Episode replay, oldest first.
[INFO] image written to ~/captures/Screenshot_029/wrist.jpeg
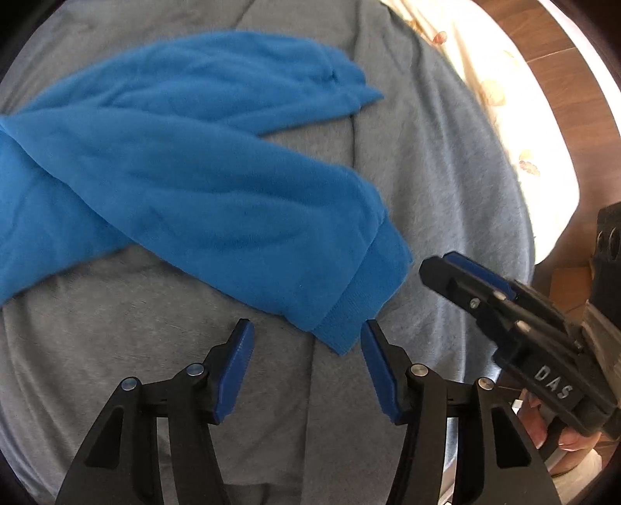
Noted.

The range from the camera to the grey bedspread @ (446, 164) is twenty-two centimetres.
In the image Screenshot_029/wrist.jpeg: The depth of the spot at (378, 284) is fifteen centimetres.
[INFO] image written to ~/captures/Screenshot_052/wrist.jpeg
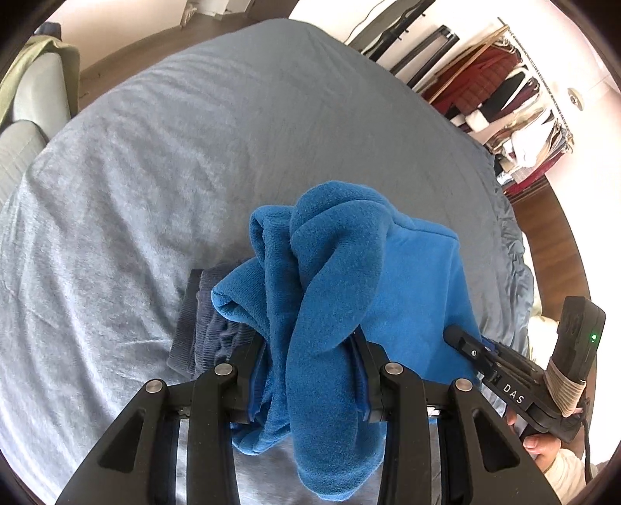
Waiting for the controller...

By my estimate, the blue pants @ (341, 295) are nine centimetres from the camera.
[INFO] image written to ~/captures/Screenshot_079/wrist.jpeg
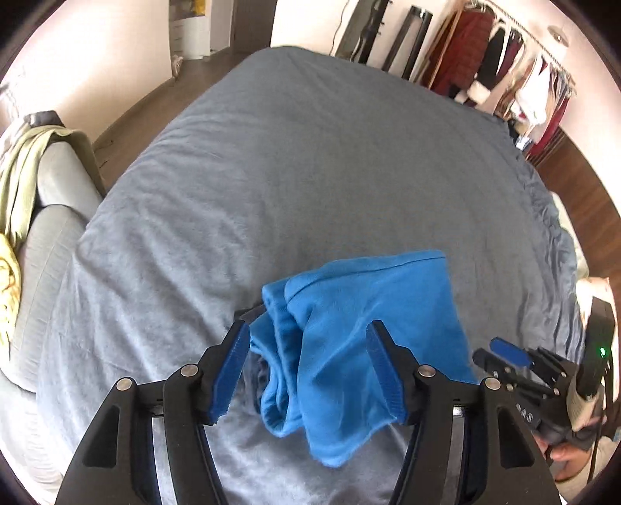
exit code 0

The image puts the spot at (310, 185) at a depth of forty-three centimetres.
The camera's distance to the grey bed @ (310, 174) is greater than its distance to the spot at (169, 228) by eleven centimetres.
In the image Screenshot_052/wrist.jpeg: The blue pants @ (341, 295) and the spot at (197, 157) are twenty-nine centimetres apart.
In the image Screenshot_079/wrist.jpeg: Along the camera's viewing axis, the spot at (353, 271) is eighteen centimetres out.
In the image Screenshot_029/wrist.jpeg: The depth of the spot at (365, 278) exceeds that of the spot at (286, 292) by two centimetres.
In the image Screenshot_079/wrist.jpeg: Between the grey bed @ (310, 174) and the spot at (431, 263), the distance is thirty centimetres.
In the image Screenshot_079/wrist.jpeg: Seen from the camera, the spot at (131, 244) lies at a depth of thirty-one centimetres.
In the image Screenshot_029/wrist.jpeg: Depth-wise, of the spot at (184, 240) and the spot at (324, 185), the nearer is the spot at (184, 240).
